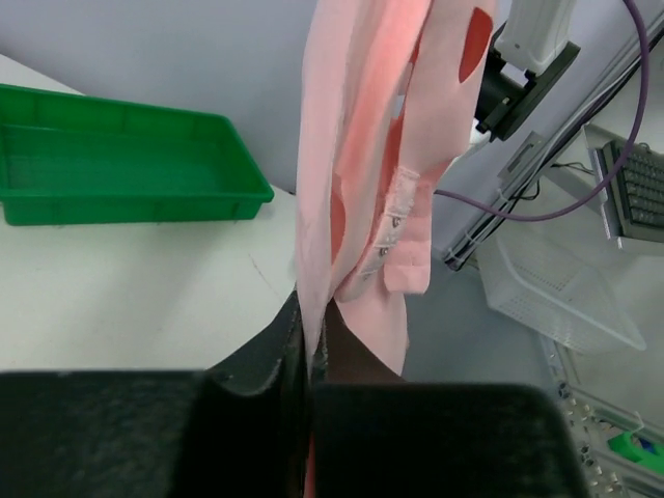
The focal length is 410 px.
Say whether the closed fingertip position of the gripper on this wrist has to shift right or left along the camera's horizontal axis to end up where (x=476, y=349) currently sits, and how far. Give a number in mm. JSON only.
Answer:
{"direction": "right", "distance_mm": 265}

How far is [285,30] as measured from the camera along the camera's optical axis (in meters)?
0.684

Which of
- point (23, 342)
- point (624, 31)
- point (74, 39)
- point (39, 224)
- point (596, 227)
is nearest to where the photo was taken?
point (23, 342)

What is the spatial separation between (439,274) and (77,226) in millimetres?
643

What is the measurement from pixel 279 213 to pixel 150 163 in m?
0.235

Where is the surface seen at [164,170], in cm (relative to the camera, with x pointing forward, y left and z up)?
(69.2, 28.4, 13.9)

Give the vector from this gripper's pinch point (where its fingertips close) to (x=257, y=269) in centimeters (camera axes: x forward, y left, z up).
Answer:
(47.5, 10.5, -0.9)

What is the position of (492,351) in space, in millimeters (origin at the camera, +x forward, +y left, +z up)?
(735, -294, -181)

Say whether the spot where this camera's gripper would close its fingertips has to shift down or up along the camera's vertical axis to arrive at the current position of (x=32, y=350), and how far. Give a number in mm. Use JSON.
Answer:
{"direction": "down", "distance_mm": 82}

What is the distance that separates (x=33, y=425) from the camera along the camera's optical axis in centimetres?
3.1

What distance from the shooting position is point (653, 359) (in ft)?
3.469

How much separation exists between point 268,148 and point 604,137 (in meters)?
0.578

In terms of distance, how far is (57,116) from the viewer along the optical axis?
0.631m

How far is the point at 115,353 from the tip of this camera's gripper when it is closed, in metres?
0.382

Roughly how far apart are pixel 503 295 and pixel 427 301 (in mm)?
156

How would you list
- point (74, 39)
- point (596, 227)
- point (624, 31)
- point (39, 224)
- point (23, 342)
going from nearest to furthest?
1. point (23, 342)
2. point (39, 224)
3. point (624, 31)
4. point (74, 39)
5. point (596, 227)

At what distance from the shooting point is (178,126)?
746 millimetres

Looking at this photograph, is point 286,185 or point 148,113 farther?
point 286,185

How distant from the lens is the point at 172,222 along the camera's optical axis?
615mm

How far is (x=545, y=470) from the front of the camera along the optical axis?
2.9 cm

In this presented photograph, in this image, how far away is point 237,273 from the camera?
601mm

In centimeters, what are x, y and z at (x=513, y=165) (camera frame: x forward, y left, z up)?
(77.1, -34.9, 16.5)

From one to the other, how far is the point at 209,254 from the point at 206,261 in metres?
0.016

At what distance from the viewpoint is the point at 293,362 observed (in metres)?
0.085

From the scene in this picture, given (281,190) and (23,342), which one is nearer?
(23,342)

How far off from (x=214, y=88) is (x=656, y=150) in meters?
0.810

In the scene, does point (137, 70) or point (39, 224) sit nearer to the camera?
point (39, 224)
